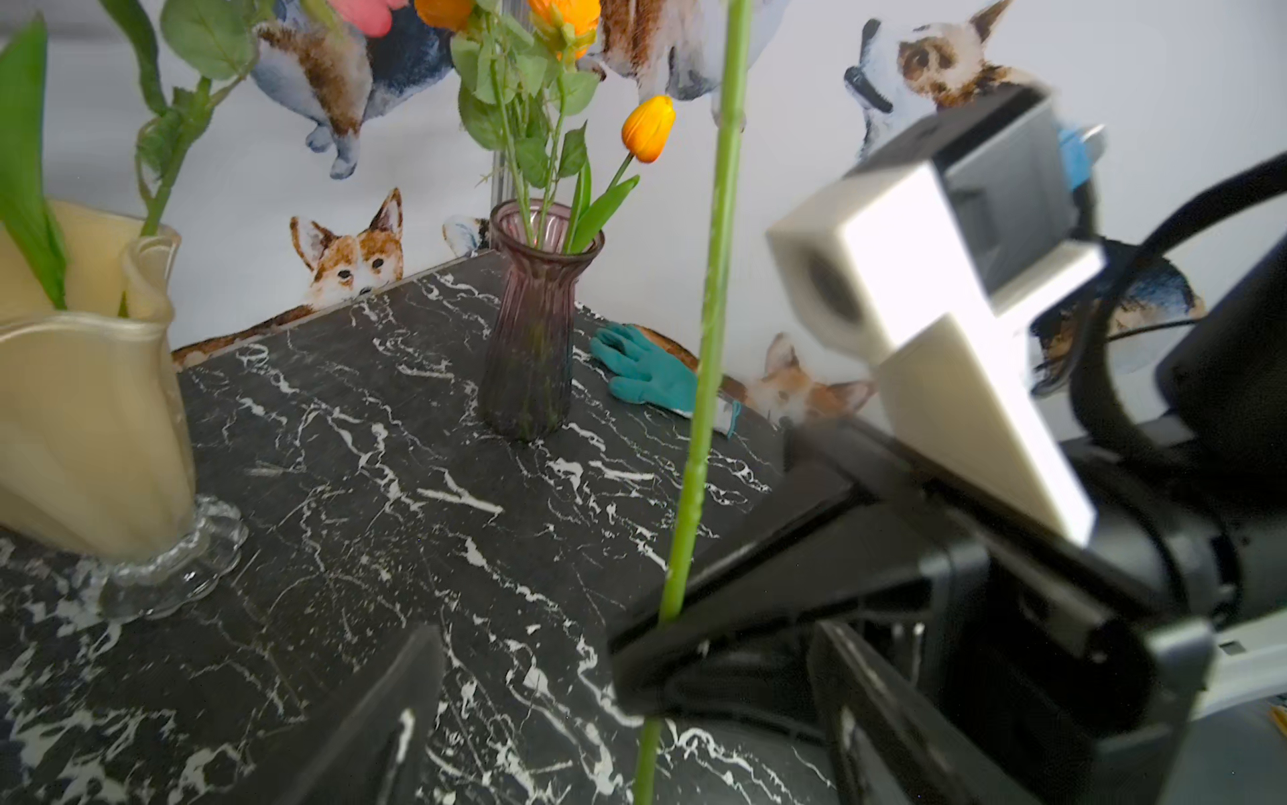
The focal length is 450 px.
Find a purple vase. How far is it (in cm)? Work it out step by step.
Location: (525, 392)
Edges: (533, 439), (548, 210)
Size in the image = sqrt((548 - 533)^2 + (439 - 210)^2) = 229 px
True size: about 21.9 cm
Depth = focal length * true size / size in the image = 450 * 21.9 / 229 = 43.0 cm
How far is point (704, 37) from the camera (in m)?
0.54
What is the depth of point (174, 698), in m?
0.28
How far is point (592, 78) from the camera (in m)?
0.41
